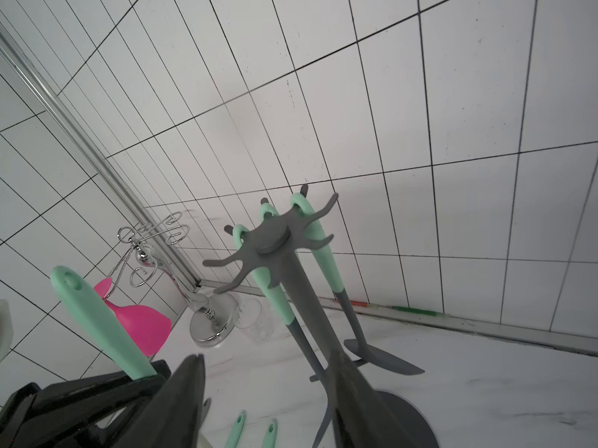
Query: Camera distance of the mint-green handle at (85, 305) in inches?
Result: 6.3
Query: The mint-green handle at (85, 305): how long in inches?
Result: 3.7
